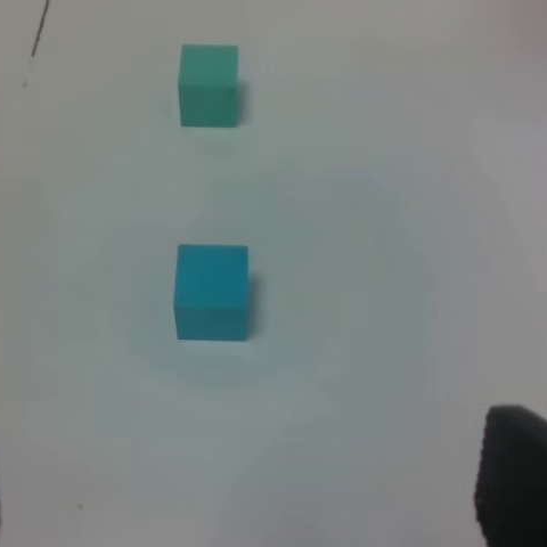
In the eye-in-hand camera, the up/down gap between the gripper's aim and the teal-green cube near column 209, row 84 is 1.0 centimetres up.
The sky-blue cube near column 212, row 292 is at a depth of 37.5 centimetres.
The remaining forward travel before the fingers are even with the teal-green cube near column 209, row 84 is 38.9 centimetres.
